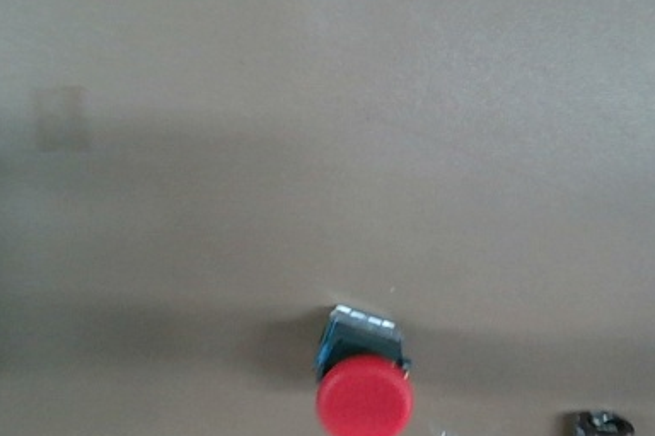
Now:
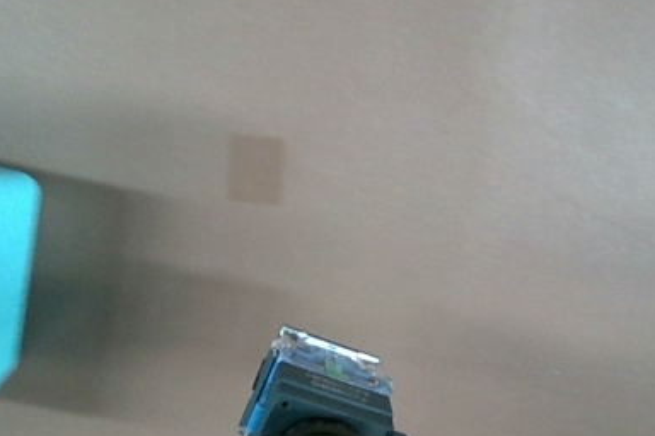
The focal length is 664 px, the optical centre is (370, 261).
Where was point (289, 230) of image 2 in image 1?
[105, 176]
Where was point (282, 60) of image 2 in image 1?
[69, 8]
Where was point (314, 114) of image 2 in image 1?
[110, 58]
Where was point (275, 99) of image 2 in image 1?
[69, 47]
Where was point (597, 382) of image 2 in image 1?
[436, 296]
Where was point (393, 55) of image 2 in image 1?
out of view
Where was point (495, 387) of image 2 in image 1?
[334, 310]
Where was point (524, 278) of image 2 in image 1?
[345, 200]
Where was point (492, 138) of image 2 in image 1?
[290, 63]
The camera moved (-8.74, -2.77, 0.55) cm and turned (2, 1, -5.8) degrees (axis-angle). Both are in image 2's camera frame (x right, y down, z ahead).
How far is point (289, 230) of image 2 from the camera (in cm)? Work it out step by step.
In image 1: (105, 176)
Lens distortion: small
With the camera's turn undone = (105, 176) rotated by (-2, -1, 5.8) degrees = (102, 172)
Parallax in x = 102 - 289 = -187 px
Pixels from centre = 102 - 370 = -268 px
Depth = (focal length · move right - pixels from centre · move ahead) / parallax = (664 · (-8.74) - (-268) · 0.55) / (-187) = (-5803.36 - (-147.4)) / (-187) = -5655.96 / (-187) = 30.2 cm
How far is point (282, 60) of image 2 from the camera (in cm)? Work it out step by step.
In image 1: (69, 8)
Lens distortion: small
With the camera's turn undone = (69, 8) rotated by (-2, -1, 5.8) degrees = (85, 3)
Parallax in x = 85 - 282 = -197 px
Pixels from centre = 85 - 370 = -285 px
Depth = (focal length · move right - pixels from centre · move ahead) / parallax = (664 · (-8.74) - (-285) · 0.55) / (-197) = (-5803.36 - (-156.75)) / (-197) = -5646.61 / (-197) = 28.7 cm
